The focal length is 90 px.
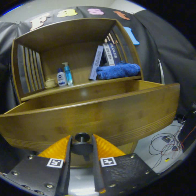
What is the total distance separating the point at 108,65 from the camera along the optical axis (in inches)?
18.85

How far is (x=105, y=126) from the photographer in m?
0.152

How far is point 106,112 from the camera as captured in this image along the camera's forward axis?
0.476ft

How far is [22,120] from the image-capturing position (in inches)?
4.71

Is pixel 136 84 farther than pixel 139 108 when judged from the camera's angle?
Yes

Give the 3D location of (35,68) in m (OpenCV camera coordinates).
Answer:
(-0.383, -0.230, 0.436)

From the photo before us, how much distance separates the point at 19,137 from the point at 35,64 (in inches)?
20.54

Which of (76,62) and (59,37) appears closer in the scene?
(59,37)

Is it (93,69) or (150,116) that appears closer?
(150,116)

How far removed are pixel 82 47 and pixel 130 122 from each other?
0.643 meters

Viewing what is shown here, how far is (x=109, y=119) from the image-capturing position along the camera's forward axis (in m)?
0.150

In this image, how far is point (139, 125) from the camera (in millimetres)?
170

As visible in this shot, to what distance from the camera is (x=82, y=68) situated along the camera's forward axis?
602 mm

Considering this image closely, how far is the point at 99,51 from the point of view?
0.437m

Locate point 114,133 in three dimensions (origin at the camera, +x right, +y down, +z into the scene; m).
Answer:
(0.034, 0.077, 0.160)

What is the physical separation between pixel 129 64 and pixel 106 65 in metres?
0.244

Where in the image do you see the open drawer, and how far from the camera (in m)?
[85, 119], 0.141 m

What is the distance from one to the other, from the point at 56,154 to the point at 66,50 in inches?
27.02
